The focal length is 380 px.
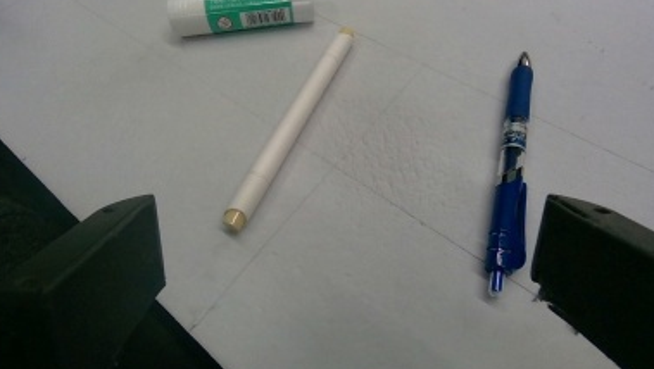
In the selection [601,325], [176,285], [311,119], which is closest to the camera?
[601,325]

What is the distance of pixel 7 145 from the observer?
224mm

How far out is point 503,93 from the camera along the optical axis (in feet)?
0.732

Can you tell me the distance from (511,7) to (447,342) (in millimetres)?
224

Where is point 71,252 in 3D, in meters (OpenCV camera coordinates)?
(-0.044, 0.012, 0.062)

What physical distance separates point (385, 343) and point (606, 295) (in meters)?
0.104

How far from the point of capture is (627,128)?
0.209 m

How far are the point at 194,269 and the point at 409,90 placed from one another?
15.9 centimetres

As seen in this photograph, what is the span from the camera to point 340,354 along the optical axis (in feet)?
0.530

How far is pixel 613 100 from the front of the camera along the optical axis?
0.218 m

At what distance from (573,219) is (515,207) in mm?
106

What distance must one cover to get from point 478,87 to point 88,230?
0.218 meters

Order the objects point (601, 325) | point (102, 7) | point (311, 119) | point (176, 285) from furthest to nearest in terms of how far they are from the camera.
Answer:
point (102, 7) > point (311, 119) > point (176, 285) > point (601, 325)

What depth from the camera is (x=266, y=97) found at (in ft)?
0.756

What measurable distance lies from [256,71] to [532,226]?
182mm

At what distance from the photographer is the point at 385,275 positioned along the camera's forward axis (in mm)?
176

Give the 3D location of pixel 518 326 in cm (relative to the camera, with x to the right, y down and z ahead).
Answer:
(8.2, 6.1, 16.4)

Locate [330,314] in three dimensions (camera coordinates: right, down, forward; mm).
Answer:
(1, 59, 169)

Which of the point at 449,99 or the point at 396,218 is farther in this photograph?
the point at 449,99

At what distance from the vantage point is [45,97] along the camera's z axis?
0.242 m

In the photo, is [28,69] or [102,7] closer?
[28,69]

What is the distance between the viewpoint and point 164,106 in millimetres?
233
